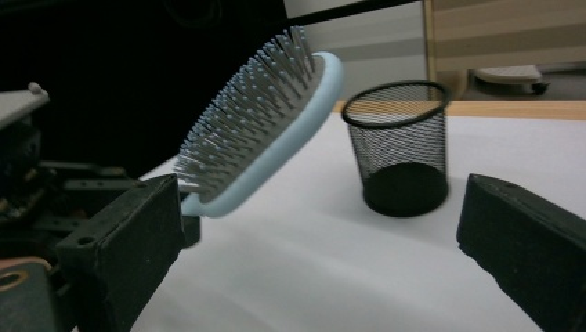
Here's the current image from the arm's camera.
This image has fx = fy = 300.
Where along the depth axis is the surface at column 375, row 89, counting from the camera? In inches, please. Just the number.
11.4
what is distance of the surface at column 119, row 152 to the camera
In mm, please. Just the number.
1280
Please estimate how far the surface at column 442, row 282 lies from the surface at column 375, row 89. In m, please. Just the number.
0.176
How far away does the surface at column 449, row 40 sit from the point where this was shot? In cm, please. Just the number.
127.0
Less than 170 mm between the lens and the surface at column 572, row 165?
no
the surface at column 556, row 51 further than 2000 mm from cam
no
